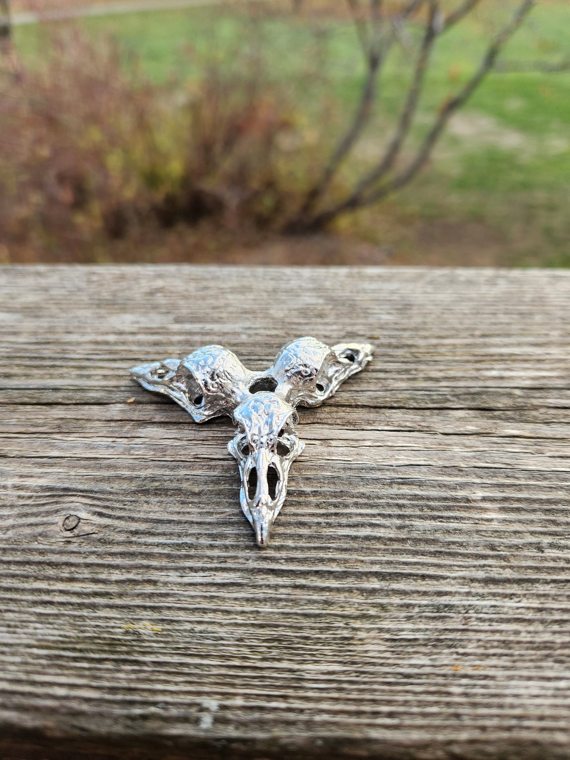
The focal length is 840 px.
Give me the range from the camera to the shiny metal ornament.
Approximately 196 millimetres
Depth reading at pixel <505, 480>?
Approximately 194 millimetres
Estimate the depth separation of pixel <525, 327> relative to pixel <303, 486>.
Approximately 46 millimetres
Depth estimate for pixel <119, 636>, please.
Approximately 168 millimetres
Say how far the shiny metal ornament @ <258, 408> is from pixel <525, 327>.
Approximately 88 millimetres
